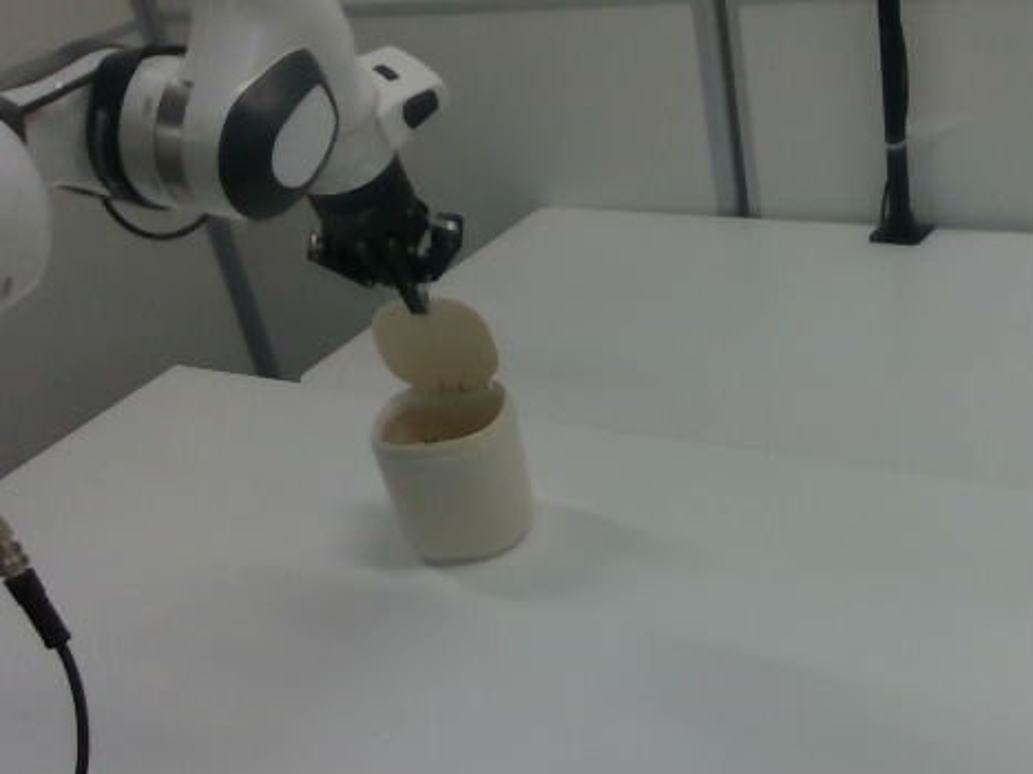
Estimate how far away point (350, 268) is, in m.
1.09
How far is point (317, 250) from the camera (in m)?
1.07
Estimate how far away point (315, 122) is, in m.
0.87
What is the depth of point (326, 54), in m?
0.88
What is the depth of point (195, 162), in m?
0.83
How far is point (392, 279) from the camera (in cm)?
110.6
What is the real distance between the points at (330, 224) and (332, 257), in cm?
6.7
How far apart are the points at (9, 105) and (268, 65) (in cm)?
15.1
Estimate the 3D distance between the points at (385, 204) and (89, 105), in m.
0.22
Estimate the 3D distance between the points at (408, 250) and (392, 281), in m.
0.04
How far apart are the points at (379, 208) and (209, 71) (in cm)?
19.4
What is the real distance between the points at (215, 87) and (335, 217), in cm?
18.8
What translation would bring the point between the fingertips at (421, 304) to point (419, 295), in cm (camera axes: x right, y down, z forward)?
0.3, -0.4, -2.2
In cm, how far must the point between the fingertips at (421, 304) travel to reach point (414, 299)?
2.3
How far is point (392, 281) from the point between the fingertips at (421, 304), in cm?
4.9
